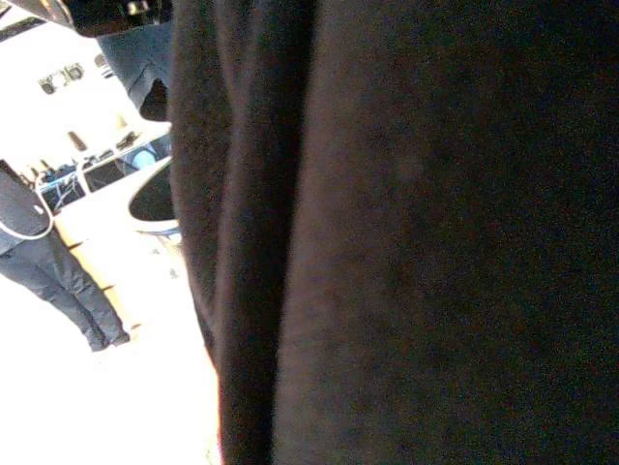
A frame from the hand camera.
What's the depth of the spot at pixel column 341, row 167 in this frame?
6.2 centimeters
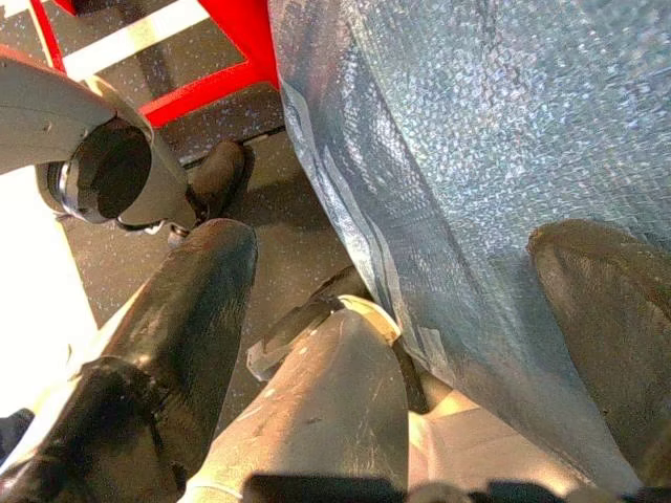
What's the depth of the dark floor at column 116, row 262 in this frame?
78.8 centimeters
